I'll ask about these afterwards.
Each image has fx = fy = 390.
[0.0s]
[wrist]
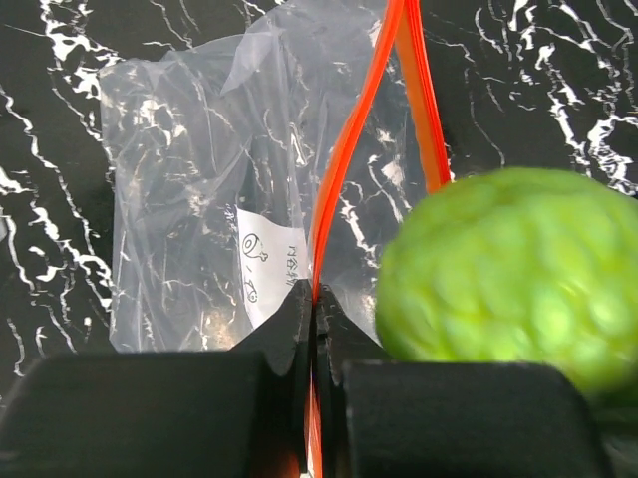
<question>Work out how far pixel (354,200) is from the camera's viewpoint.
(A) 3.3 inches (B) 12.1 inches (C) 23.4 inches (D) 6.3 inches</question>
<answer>(B)</answer>
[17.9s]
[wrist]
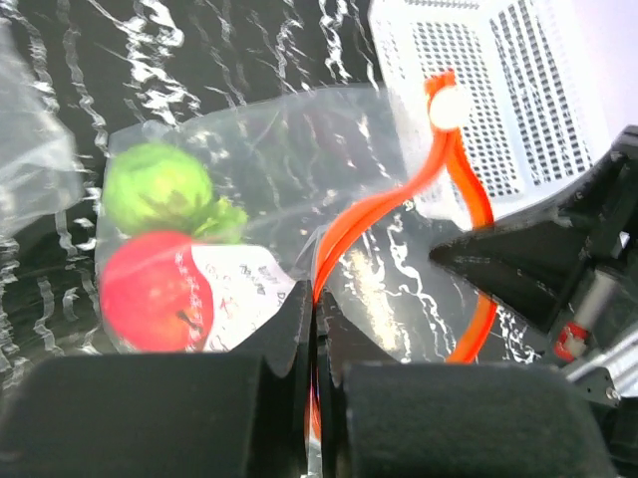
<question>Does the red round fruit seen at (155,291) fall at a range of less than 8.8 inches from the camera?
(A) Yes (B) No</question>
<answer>(B)</answer>
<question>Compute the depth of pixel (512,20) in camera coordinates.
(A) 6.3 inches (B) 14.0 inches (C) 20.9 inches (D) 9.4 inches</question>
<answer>(C)</answer>
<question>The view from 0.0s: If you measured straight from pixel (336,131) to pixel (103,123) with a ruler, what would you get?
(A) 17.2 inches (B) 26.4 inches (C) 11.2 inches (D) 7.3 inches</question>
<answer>(D)</answer>
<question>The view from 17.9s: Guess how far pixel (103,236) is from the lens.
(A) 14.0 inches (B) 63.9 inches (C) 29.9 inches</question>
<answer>(A)</answer>
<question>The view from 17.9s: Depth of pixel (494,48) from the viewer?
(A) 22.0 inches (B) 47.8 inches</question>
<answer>(A)</answer>
